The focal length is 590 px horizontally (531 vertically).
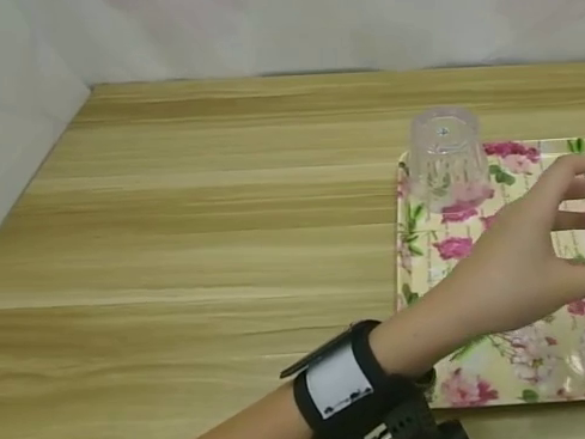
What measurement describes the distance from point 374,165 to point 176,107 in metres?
0.29

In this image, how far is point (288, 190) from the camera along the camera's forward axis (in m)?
0.62

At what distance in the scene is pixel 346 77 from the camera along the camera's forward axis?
2.474ft

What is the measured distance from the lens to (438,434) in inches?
13.15

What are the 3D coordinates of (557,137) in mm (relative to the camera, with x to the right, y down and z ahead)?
(281, -96, 583)

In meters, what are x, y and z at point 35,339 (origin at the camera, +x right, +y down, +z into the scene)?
(-0.204, 0.106, 0.575)

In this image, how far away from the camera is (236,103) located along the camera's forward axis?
756 millimetres

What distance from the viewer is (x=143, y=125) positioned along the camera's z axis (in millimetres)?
752

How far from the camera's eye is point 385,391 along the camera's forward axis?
0.32m

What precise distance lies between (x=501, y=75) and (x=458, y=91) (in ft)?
0.21

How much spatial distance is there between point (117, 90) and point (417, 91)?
1.260 ft

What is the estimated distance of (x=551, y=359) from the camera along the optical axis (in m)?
0.44

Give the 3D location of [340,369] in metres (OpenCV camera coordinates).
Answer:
(0.026, 0.086, 0.324)

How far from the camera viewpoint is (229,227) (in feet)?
1.98

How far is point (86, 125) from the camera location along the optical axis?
76.7 centimetres
